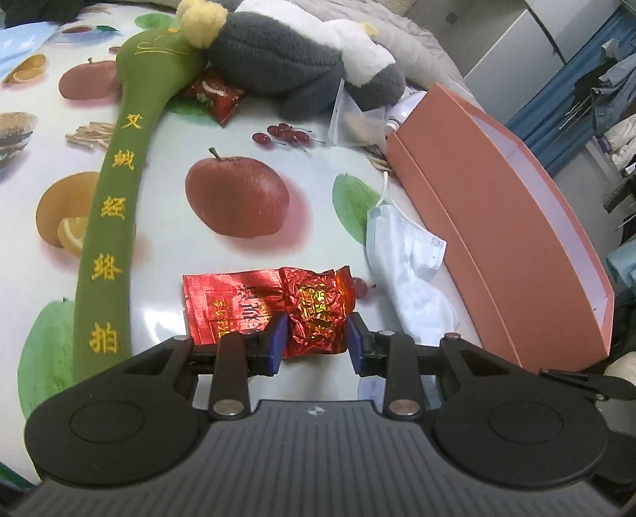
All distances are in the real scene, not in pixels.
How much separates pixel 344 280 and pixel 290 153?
160 millimetres

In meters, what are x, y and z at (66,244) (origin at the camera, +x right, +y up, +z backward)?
(-0.153, 0.003, -0.134)

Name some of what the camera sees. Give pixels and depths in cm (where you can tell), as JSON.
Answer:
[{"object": "salmon box", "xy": [496, 222], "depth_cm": 24.5}, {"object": "long green stick-shaped cushion", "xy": [115, 207], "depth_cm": 13.7}, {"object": "face mask", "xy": [409, 254], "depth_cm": 23.1}, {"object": "clear bag", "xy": [353, 119]}, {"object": "grey-and-white plush toy", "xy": [278, 52], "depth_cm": 23.0}, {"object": "crumpled red foil packet", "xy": [313, 310], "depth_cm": 16.1}]

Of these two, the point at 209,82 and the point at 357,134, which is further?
the point at 357,134

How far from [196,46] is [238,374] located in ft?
0.895

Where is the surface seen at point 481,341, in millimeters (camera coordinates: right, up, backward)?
(166, -93, -259)

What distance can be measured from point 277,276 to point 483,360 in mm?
121

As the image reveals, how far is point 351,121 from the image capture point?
0.328 metres

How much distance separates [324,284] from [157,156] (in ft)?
0.535

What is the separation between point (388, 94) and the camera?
1.107 feet

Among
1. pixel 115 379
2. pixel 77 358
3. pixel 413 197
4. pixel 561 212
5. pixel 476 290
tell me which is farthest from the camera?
pixel 561 212

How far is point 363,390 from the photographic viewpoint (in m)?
0.178

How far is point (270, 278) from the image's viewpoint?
0.170m

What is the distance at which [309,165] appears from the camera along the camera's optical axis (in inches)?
11.11

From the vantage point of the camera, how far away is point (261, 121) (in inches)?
11.26

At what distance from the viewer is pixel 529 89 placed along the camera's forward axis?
1626mm

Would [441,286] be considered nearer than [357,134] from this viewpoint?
Yes

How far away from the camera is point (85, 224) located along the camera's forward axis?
146mm
